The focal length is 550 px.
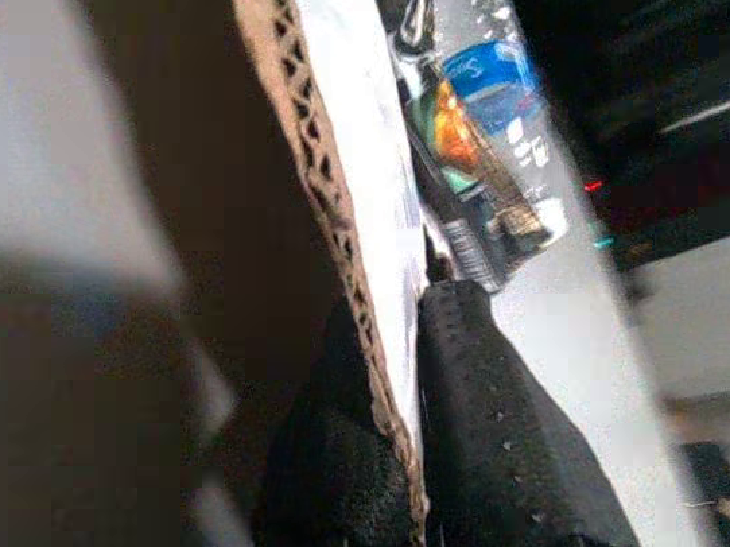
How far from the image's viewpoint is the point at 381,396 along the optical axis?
61 mm

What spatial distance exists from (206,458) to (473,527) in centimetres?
3.7

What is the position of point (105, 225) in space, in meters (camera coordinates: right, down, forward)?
(-0.035, -0.006, 0.073)

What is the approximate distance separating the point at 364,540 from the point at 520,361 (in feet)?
0.09

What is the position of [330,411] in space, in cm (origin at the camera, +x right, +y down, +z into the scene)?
(-0.4, 1.6, 6.2)

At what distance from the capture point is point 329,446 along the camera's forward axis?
0.196 feet

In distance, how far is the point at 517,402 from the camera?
0.204ft

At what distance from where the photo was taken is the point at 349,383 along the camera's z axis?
6.4cm

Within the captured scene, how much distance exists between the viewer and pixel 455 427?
0.06m

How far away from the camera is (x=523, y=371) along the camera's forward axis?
6.6cm

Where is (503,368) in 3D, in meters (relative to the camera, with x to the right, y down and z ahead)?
(0.016, 0.011, 0.066)

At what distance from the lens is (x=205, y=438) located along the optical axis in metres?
0.07

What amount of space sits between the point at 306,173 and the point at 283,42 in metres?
0.01

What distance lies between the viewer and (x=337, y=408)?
6.2 cm

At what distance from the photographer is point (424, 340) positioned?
0.07 metres

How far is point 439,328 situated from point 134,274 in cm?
4.2

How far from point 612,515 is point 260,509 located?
0.118 feet
